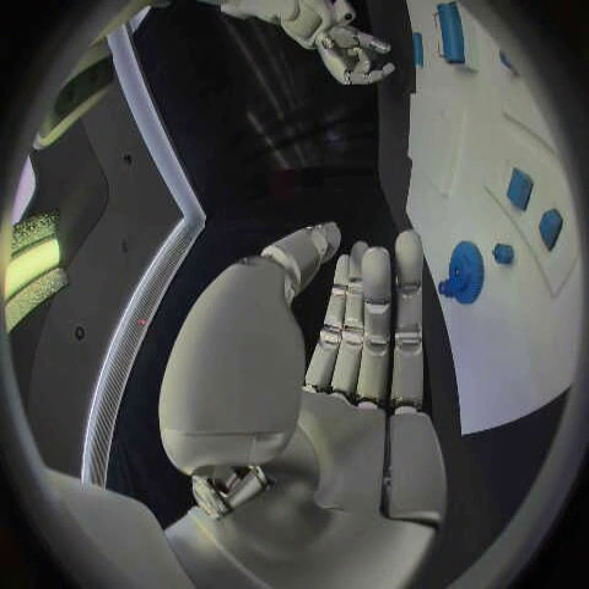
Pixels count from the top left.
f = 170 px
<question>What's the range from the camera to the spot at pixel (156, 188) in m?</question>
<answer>About 1.10 m</answer>
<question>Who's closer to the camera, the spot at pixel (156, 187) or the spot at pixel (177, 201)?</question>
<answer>The spot at pixel (156, 187)</answer>
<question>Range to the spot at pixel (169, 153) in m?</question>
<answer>About 1.13 m</answer>
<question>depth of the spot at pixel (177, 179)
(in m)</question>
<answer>About 1.26 m</answer>
